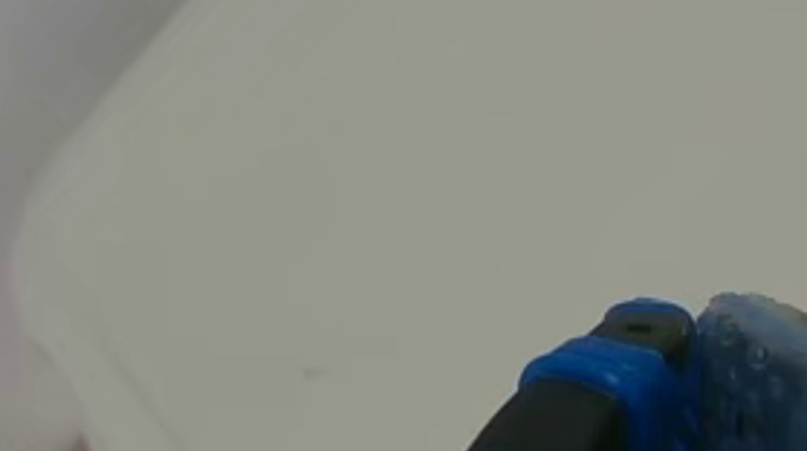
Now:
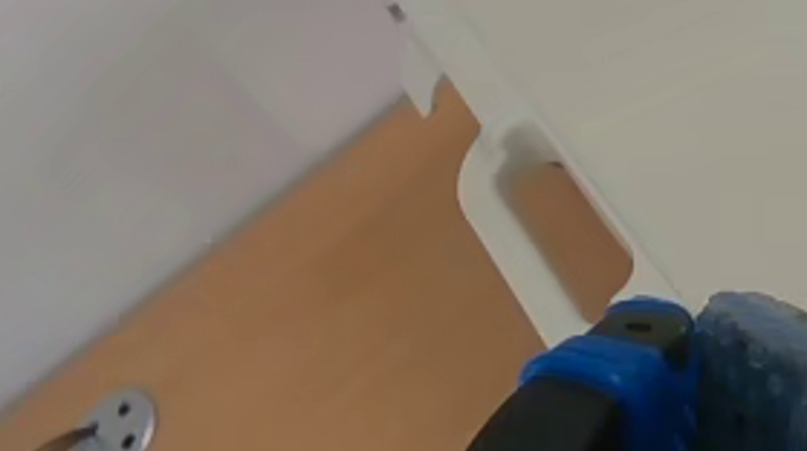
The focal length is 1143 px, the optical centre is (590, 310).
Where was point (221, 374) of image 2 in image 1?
out of view
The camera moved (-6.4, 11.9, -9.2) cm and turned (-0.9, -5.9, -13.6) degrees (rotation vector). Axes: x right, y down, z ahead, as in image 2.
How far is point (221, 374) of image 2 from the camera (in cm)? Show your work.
Same point in image 1: out of view, so can't triangulate
Depth by eye ≈ 78.6 cm
